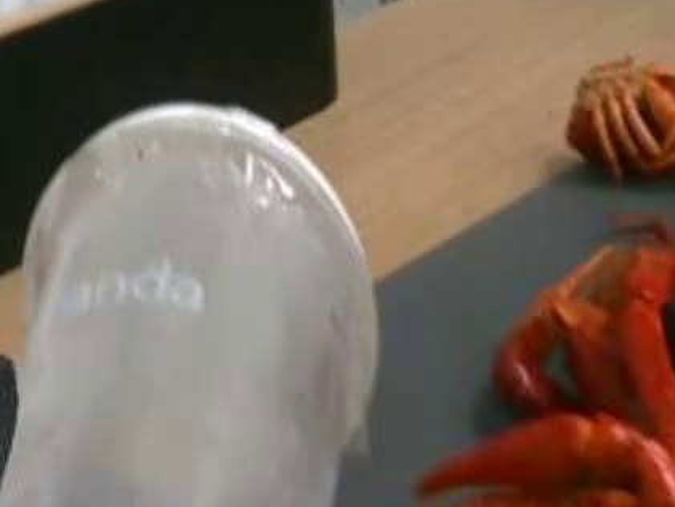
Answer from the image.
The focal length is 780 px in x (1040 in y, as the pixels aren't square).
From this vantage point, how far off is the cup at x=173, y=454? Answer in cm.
Roughly 13.5 cm
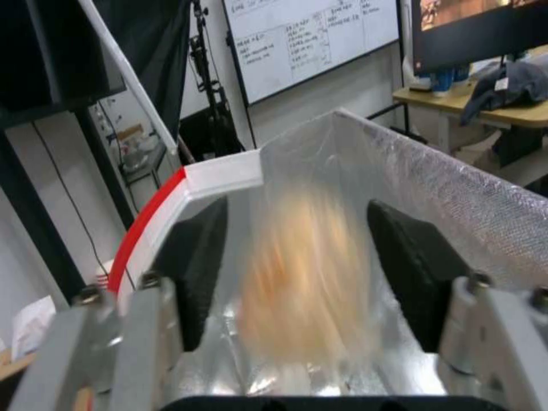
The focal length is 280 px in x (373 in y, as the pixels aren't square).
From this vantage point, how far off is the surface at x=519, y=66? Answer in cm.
Roughly 94.4 cm
